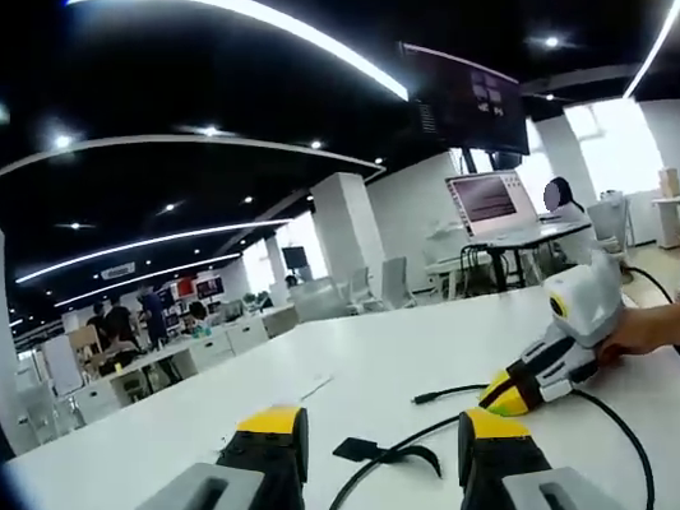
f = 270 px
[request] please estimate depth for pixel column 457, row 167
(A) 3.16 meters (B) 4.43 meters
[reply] (B)
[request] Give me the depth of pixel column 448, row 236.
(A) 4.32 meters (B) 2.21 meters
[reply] (B)
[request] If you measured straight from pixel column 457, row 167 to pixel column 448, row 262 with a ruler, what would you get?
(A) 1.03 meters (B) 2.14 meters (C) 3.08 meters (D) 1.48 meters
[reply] (C)
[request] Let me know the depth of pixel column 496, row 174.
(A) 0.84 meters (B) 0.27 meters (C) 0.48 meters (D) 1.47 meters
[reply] (A)
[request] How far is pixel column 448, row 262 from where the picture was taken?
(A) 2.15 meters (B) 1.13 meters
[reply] (A)
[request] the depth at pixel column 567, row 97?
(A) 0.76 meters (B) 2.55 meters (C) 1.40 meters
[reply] (B)
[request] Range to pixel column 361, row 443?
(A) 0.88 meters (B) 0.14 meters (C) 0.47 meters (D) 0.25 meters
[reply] (D)
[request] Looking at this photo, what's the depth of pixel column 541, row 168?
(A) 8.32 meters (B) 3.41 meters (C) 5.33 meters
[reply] (B)
